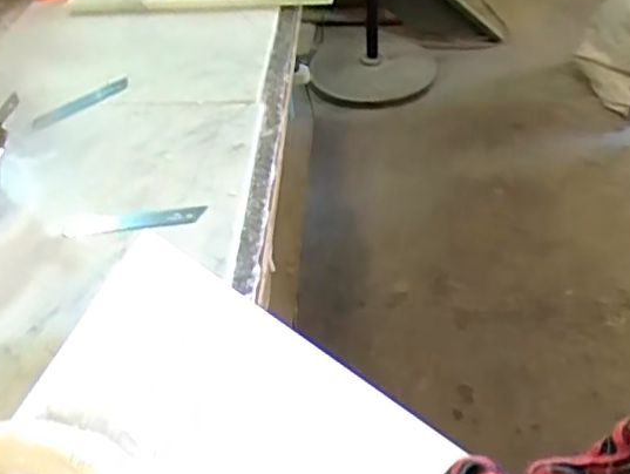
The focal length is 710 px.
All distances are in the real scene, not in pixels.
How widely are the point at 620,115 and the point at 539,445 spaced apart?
111.8 centimetres

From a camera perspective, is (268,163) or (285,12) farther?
(285,12)

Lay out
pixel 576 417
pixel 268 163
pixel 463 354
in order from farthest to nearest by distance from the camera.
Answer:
pixel 463 354, pixel 576 417, pixel 268 163

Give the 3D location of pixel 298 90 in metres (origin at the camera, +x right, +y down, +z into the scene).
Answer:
(-0.047, -0.422, 2.057)

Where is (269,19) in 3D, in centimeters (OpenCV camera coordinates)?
(-5.2, -24.7, 80.7)

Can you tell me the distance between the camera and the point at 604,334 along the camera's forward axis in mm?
1445

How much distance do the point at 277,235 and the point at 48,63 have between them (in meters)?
0.647

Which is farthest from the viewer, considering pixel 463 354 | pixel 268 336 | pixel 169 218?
pixel 463 354

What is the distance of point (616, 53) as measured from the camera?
2.120 meters

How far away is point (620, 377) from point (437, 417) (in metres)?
0.398

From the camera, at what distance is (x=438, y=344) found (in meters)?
1.485

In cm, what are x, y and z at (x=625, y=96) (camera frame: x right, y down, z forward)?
(89.3, -40.3, 203.8)

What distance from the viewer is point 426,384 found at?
4.444 ft

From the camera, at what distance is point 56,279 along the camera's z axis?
0.489 meters

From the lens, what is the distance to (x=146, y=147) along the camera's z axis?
623 mm

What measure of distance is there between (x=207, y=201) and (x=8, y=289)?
6.18 inches

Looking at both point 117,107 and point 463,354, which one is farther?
point 463,354

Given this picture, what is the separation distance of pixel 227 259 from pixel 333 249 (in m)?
1.206

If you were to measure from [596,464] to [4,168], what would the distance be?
51.0cm

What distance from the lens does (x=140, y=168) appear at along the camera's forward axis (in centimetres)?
59.9

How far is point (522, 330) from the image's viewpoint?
150.9 centimetres

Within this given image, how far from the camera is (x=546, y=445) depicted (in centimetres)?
129.6

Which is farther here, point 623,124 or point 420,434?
point 623,124
